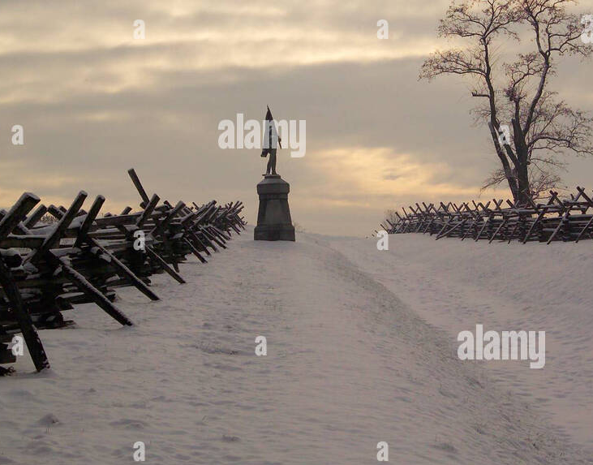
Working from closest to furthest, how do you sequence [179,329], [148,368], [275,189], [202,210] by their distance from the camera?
1. [148,368]
2. [179,329]
3. [202,210]
4. [275,189]

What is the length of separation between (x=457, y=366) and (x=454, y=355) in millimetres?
1147

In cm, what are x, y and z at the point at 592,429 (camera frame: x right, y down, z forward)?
(374, 248, 977)

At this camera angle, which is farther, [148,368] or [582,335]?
[582,335]

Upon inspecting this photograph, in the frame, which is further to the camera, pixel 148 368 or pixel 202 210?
pixel 202 210

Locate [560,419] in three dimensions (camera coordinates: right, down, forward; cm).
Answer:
(347, 245, 1014)

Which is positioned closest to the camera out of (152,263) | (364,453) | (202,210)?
(364,453)

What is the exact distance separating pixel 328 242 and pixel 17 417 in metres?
38.4

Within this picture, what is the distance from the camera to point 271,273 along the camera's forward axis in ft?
58.8

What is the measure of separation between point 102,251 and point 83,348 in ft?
8.20

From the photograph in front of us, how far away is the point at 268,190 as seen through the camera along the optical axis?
93.4ft

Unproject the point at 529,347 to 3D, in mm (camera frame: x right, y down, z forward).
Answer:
(4355, 2141, 14305)

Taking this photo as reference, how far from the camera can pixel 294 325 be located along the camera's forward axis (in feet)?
36.4

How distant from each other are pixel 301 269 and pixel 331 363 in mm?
10161

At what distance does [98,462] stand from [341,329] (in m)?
6.13

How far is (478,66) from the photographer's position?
1490 inches

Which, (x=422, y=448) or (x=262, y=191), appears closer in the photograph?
(x=422, y=448)

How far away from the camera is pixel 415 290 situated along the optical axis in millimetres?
22637

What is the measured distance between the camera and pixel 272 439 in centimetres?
605

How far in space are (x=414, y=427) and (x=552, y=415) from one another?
164 inches

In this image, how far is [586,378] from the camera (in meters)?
12.2

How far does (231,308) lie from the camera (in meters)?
12.3

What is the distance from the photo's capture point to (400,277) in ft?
85.1
